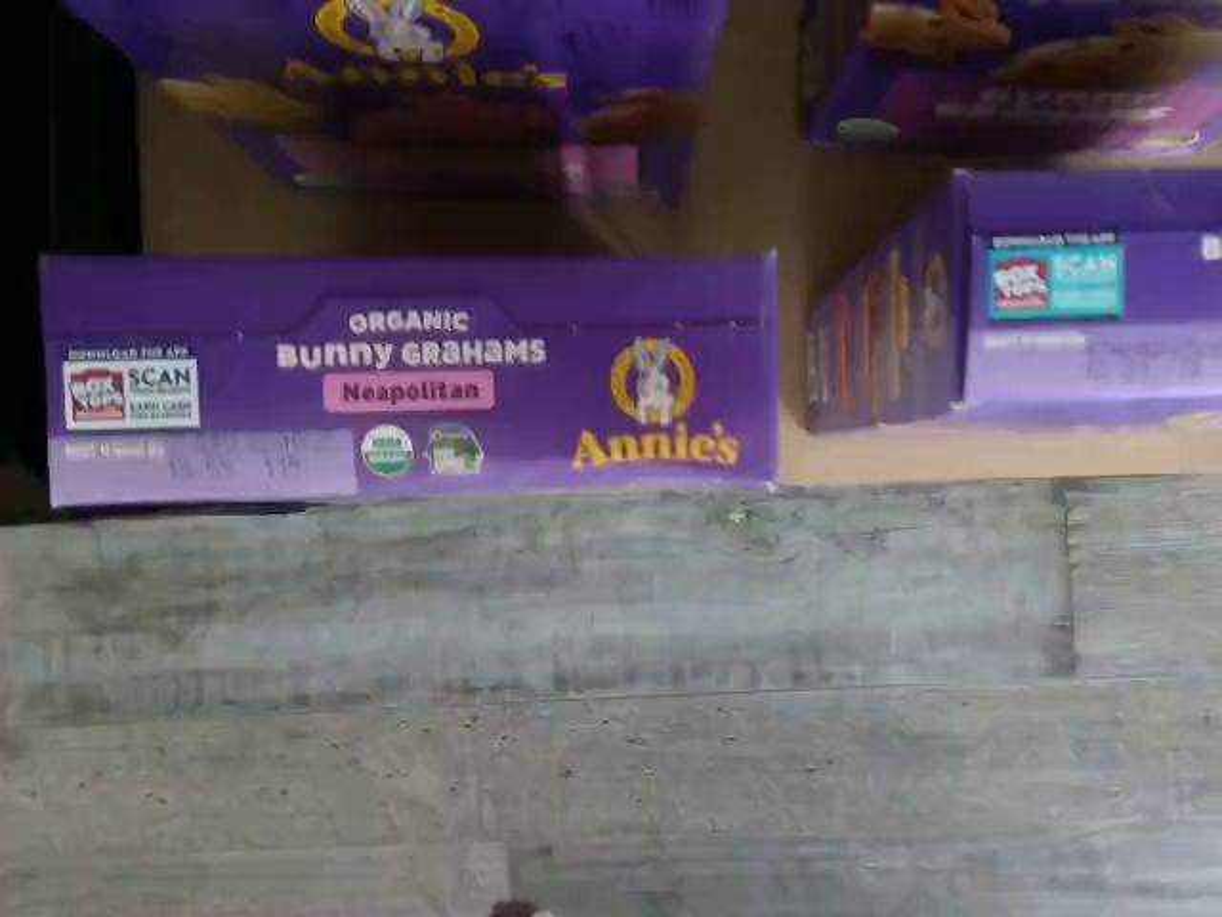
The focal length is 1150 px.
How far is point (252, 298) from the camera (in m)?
0.21
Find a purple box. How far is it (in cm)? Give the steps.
Position in the image: (256, 381)
Endpoints: (48, 381), (776, 381)
Size in pixels = 776 - 48 = 728 px
Actual size ≈ 13.4 cm
Distance = focal length * actual size / size in pixels = 1150 * 13.4 / 728 = 21.2 cm
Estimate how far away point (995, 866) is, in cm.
48.1
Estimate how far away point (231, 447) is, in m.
0.21
